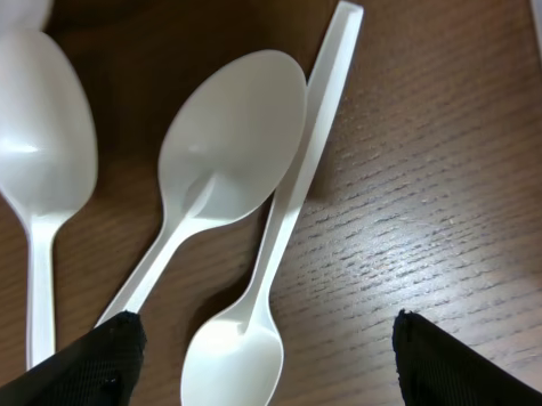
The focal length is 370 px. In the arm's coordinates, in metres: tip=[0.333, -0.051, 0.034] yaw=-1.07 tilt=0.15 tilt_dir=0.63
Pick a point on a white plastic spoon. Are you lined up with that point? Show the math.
White plastic spoon: at (29, 110)
Going straight down, the gripper lands at: (262, 259)
Gap right in the picture ≈ -0.071 m
Gap up in the picture ≈ 0.052 m
Picture right, in the arm's axes = (cos(yaw), sin(yaw)) = (cos(-1.07), sin(-1.07)) = (0.480, -0.877)
Picture up, in the arm's axes = (-sin(yaw), cos(yaw)) = (0.877, 0.480)
Move = gap right × picture right + gap up × picture up = -0.071 × (0.480, -0.877) + 0.052 × (0.877, 0.480) = (0.012, 0.087) m
New position = tip + move = (0.333, -0.051) + (0.012, 0.087) = (0.345, 0.036) m
Distance to move = √(0.012² + 0.087²) = 0.088 m
Lined up (within 0.02 m)? 0.088 ≥ 0.02, so no
